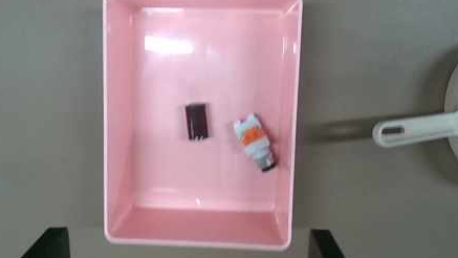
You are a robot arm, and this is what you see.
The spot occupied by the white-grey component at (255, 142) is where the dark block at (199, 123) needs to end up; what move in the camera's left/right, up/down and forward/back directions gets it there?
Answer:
Right: 80mm, down: 26mm, back: 11mm.
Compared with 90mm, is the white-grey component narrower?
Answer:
Yes.
